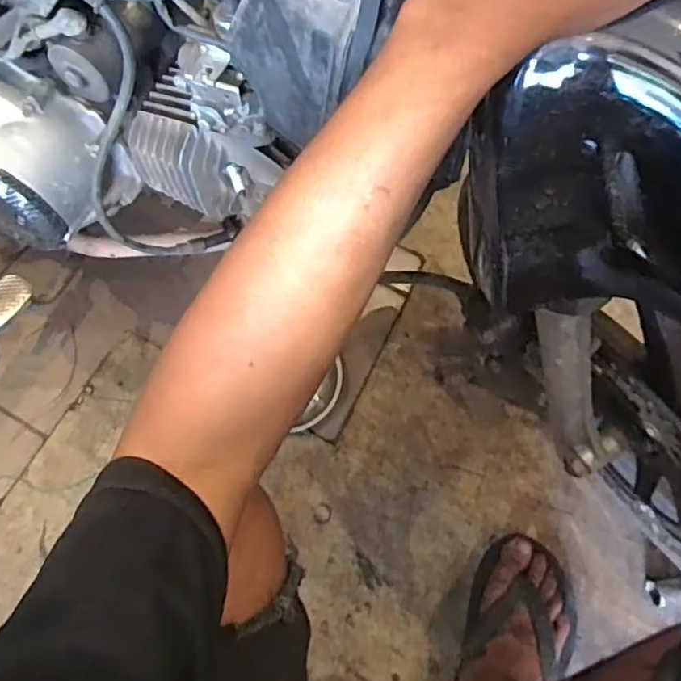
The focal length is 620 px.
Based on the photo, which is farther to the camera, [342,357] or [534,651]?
[342,357]

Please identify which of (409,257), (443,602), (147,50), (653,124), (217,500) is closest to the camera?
(653,124)

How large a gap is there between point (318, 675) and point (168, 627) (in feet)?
1.80

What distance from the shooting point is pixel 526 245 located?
315mm

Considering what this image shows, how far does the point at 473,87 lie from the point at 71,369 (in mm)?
756

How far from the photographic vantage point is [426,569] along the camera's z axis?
793 millimetres

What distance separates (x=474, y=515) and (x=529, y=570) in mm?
87

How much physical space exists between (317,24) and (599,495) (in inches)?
28.52

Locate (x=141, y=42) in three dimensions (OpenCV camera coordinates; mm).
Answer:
(-178, -267, 502)

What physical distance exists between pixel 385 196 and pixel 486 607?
2.009 feet

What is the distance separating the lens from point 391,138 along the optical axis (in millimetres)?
225

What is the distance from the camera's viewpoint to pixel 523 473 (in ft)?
2.73

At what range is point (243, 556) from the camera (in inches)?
13.38

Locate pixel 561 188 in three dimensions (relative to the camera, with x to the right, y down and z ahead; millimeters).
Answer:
(100, -71, 278)

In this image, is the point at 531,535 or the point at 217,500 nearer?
the point at 217,500

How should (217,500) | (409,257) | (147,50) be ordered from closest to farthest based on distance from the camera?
(217,500) < (147,50) < (409,257)

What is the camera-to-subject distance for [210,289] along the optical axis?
27.5cm

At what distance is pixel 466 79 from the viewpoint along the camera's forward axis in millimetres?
214

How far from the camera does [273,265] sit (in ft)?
0.85

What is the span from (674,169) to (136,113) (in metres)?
0.45

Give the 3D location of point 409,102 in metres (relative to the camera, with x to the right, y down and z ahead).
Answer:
(0.026, -0.091, 0.220)

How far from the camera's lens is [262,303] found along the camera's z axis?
0.858ft
